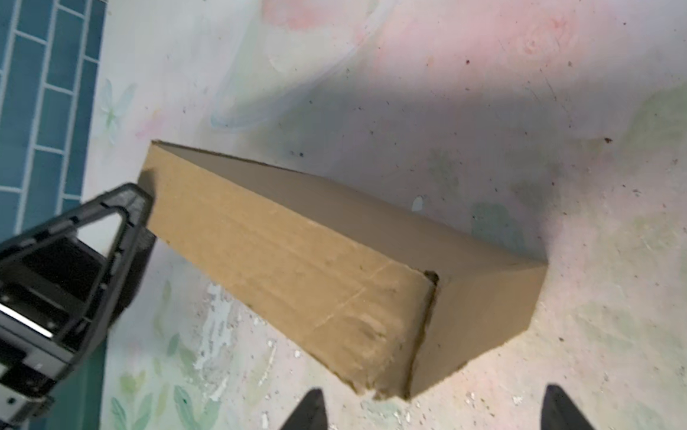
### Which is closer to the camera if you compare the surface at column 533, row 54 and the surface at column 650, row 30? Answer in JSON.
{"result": "surface at column 650, row 30"}

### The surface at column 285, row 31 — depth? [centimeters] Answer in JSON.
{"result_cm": 42.4}

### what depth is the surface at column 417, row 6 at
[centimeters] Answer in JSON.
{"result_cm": 31.6}

